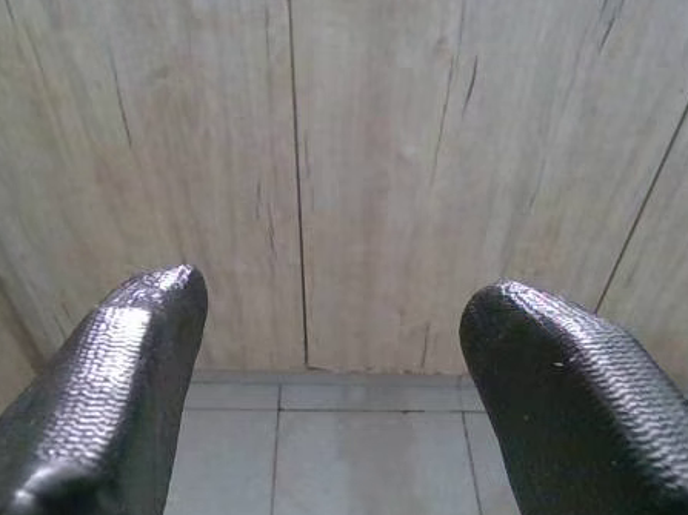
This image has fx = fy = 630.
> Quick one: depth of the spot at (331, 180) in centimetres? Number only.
70.5
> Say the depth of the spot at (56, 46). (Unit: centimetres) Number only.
58.4
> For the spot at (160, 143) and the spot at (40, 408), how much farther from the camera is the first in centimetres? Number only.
60.6
